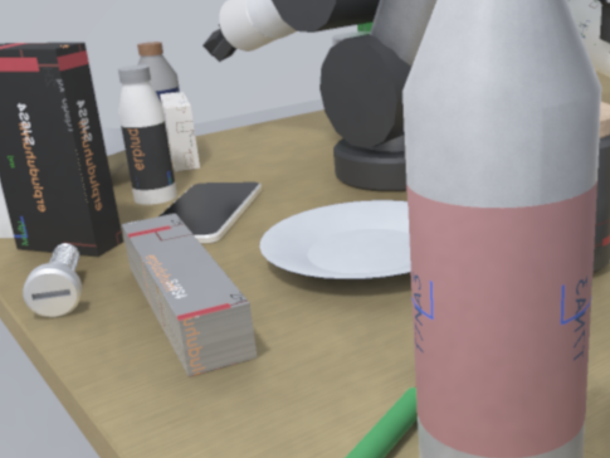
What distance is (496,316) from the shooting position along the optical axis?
29.6cm

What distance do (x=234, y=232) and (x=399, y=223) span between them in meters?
0.151

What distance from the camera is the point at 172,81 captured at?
99.8 cm

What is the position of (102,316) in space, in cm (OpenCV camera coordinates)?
(-14.5, 6.3, 58.1)

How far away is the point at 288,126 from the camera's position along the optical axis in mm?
1104

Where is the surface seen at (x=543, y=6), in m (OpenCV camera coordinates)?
(0.083, -0.077, 0.271)

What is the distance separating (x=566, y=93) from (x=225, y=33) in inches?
29.14

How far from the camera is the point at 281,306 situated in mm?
568

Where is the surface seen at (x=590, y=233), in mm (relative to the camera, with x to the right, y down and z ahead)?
(111, 2, 300)

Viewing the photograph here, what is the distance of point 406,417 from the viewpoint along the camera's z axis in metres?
0.403

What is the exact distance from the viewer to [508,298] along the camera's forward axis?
0.961 feet

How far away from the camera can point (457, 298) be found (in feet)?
0.989

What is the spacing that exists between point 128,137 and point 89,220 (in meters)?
0.147

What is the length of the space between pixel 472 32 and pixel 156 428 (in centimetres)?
28.0

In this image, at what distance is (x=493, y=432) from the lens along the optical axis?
0.315 m

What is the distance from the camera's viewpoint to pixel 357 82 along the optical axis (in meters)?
0.778
